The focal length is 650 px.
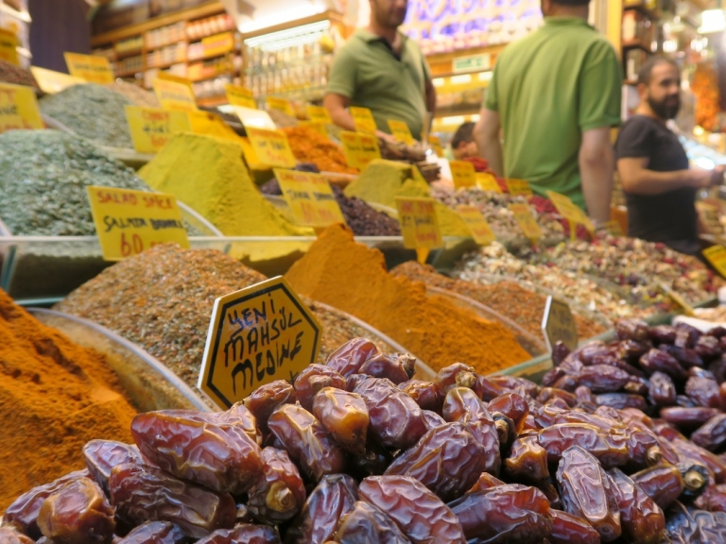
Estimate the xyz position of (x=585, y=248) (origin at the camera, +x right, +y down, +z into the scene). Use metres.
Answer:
(0.94, -0.10, 2.72)

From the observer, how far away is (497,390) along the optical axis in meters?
0.89

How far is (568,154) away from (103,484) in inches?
129

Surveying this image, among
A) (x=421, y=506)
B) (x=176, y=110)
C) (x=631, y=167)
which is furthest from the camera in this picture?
(x=631, y=167)

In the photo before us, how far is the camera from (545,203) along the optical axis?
3.13m

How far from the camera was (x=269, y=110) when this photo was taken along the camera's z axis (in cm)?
349

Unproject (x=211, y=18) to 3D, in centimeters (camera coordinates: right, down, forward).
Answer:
(-208, -348, 895)

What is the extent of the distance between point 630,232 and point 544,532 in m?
3.50

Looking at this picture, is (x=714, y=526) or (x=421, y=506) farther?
(x=714, y=526)

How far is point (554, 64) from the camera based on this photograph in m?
3.33

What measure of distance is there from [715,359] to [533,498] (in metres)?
1.04

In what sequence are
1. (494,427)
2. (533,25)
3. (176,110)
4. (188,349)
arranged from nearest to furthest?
(494,427)
(188,349)
(176,110)
(533,25)

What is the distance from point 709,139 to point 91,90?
8.19 metres

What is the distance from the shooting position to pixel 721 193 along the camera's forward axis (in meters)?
6.11

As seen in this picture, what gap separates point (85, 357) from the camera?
105cm

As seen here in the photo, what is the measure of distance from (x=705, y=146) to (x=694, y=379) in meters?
6.83

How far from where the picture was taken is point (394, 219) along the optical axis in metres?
2.25

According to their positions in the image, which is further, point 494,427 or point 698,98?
point 698,98

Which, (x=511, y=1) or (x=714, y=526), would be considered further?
(x=511, y=1)

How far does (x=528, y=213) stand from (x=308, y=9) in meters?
4.59

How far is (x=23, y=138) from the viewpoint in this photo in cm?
163

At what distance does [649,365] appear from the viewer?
1.31 meters

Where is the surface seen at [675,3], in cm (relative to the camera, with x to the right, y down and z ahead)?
(299, -257, 619)
